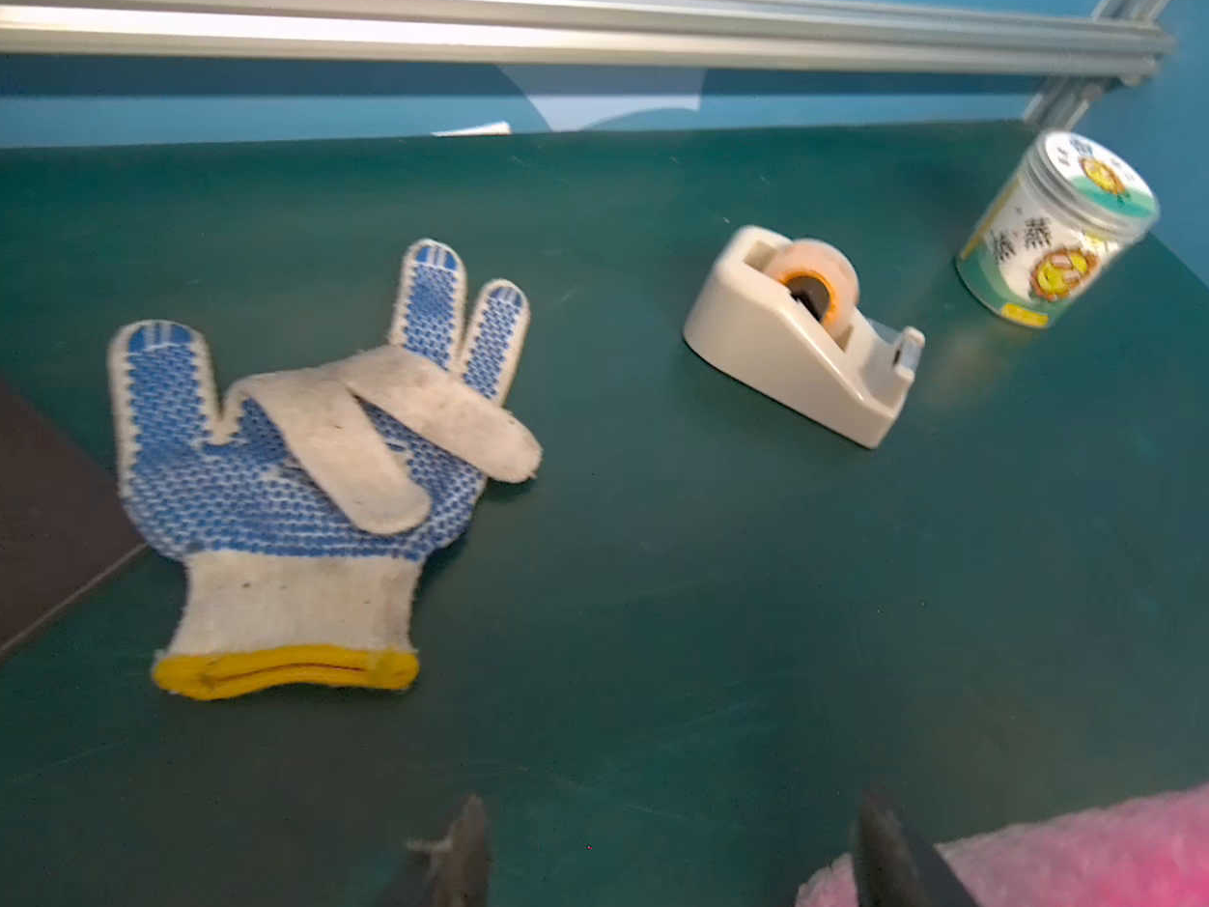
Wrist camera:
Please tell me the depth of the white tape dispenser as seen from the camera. 30 cm
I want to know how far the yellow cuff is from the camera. 19 cm
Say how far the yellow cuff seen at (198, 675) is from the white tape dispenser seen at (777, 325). 24 cm
